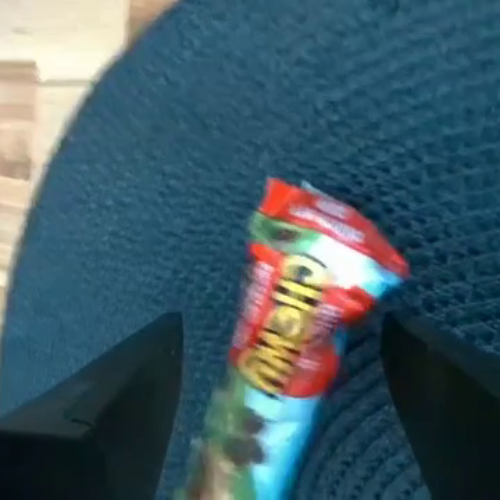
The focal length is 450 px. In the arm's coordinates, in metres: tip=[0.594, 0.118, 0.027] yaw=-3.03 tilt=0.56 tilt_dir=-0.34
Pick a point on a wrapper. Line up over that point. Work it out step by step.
Wrapper: at (327, 265)
Spot straight below the gripper: (284, 326)
Offset right in the image: about 0.012 m
Offset up in the image: about 0.017 m
Image right, in the arm's axes = (cos(yaw), sin(yaw)) = (cos(-3.03), sin(-3.03)) = (-0.994, -0.111)
Image up, in the arm's axes = (-sin(yaw), cos(yaw)) = (0.111, -0.994)
Move = offset right * image right + offset up * image up = 0.012 * (-0.994, -0.111) + 0.017 * (0.111, -0.994) = (-0.010, -0.018) m
Target = tip + move = (0.594, 0.118) + (-0.010, -0.018) = (0.584, 0.100) m
Length of the move = sqrt((-0.010)^2 + (-0.018)^2) = 0.021 m
Lined up to begin with (within 0.02 m)? 0.021 >= 0.02, so no
